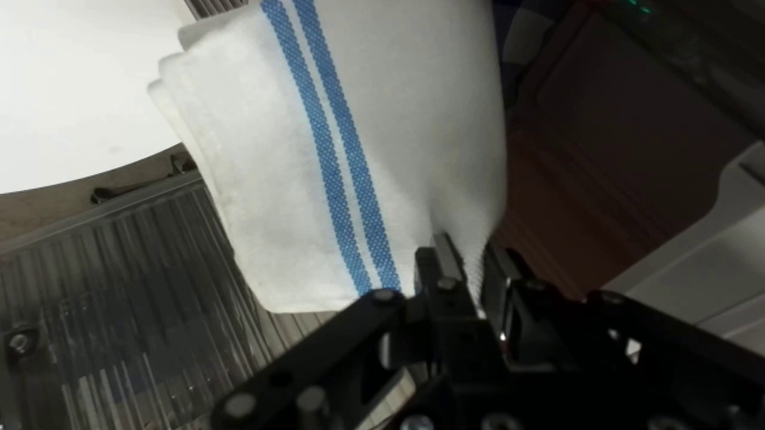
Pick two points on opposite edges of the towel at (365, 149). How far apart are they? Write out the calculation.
Real size ≈ 13.4 cm
Edges: (196, 161), (504, 141)
Size in the image = √((504 − 196)² + (161 − 141)²) = 309 px
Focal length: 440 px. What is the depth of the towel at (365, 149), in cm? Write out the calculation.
Depth = focal length × real size ÷ size in the image = 440 × 13.4 ÷ 309 = 19.1 cm
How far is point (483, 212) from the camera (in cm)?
17.3
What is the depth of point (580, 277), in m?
0.39
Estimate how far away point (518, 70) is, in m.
0.38
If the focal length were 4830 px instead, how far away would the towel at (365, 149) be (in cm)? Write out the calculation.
Depth = focal length × real size ÷ size in the image = 4830 × 13.4 ÷ 309 = 209.5 cm
